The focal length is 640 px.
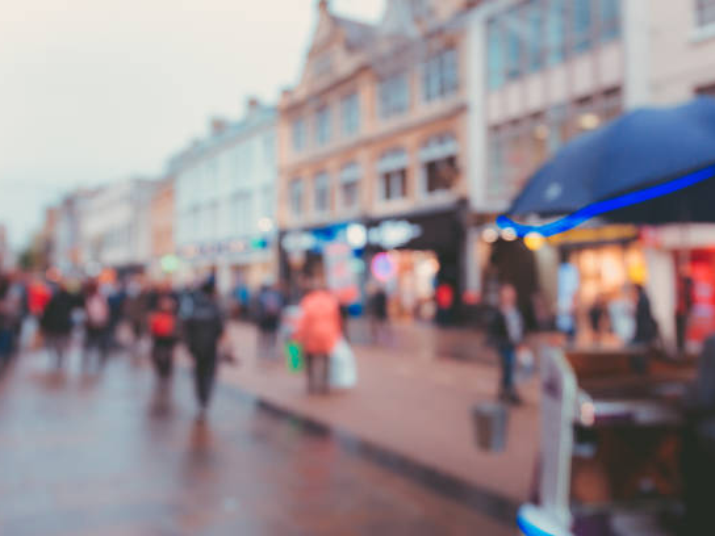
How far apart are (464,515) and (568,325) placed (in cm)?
1302

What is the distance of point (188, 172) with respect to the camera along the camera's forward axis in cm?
4659

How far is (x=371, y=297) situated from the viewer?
64.6 ft

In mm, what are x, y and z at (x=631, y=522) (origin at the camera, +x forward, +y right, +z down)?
(4513, 1939, 1799)

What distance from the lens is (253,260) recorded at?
37.5 meters

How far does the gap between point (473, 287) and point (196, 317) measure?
50.0ft

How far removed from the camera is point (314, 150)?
3235cm

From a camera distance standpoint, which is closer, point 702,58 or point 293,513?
point 293,513

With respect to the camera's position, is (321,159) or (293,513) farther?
(321,159)

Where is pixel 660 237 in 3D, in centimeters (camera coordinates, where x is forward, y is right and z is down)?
(1701, 809, -83)

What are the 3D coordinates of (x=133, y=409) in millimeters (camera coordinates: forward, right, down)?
(9134, -3141, 1982)

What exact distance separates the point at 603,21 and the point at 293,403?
1477 cm

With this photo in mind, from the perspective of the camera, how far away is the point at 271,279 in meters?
34.5

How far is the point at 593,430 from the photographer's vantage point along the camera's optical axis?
13.9 ft

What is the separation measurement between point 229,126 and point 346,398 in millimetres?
34061

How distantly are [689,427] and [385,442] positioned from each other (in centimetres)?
363

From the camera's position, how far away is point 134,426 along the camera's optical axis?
800 centimetres

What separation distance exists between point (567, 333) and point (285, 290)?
301 inches

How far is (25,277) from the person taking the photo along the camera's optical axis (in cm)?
1939

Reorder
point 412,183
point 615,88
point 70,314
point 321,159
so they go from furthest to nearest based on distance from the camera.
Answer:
point 321,159
point 412,183
point 615,88
point 70,314

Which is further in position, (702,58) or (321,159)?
(321,159)

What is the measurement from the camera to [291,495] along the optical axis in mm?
5431

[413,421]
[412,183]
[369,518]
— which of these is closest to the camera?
[369,518]
